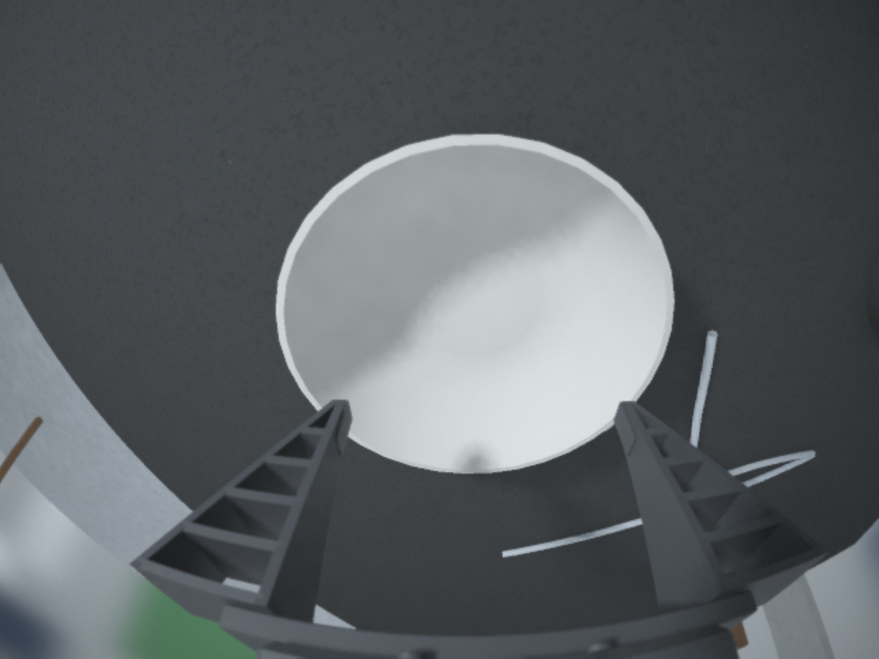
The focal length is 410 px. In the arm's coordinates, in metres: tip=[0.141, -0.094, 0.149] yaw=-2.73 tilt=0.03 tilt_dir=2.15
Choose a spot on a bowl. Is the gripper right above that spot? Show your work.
Bowl: at (475, 302)
Where the gripper would land: (478, 308)
Error right in the image ≈ -0.001 m
Error up in the image ≈ 0.003 m
Image right, in the arm's axes = (cos(yaw), sin(yaw)) = (cos(-2.73), sin(-2.73)) = (-0.916, -0.400)
Image up, in the arm's axes = (-sin(yaw), cos(yaw)) = (0.400, -0.916)
Move = error right * image right + error up * image up = -0.001 * (-0.916, -0.400) + 0.003 * (0.400, -0.916) = (0.002, -0.002) m
Target = tip + move = (0.141, -0.094) + (0.002, -0.002) = (0.143, -0.096) m
Distance to move = sqrt(0.002^2 + (-0.002)^2) = 0.003 m
Lined up (within 0.02 m)? 0.003 < 0.02, so yes
